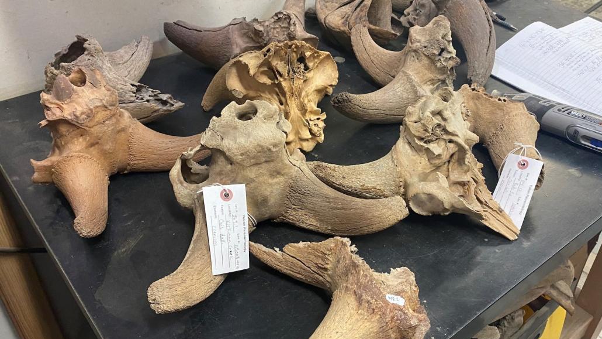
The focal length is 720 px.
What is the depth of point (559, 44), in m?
1.735
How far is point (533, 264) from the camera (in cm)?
119.5
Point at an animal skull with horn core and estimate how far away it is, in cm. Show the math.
Pixel: (266, 194)
Endpoints: (150, 286), (398, 198)
Size in the image = √((398 - 150)² + (286 - 198)²) = 263 px
Actual size ≈ 42.9 cm
Distance = focal length × actual size / size in the image = 720 × 42.9 / 263 = 117.4 cm
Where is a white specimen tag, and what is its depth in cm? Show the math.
Pixel: (227, 227)
Endpoints: (224, 185), (231, 271)
Size in the image = √((231 - 224)² + (271 - 185)²) = 86 px
Actual size ≈ 13.5 cm
Distance = focal length × actual size / size in the image = 720 × 13.5 / 86 = 113.0 cm
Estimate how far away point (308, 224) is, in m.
1.212
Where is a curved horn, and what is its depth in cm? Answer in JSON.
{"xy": [344, 319], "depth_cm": 102.1}
